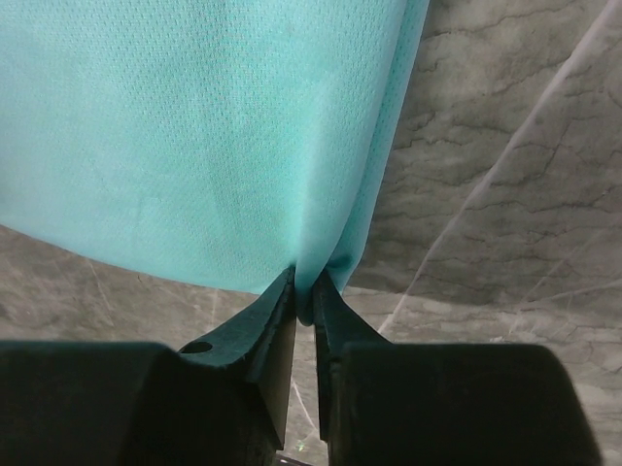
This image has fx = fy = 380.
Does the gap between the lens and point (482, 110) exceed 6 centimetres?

Yep

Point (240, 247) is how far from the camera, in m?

0.151 metres

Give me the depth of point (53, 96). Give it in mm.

135 millimetres

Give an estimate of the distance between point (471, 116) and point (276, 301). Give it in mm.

73 millimetres

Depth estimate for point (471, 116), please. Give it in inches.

3.8 inches

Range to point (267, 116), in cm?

11.5 centimetres

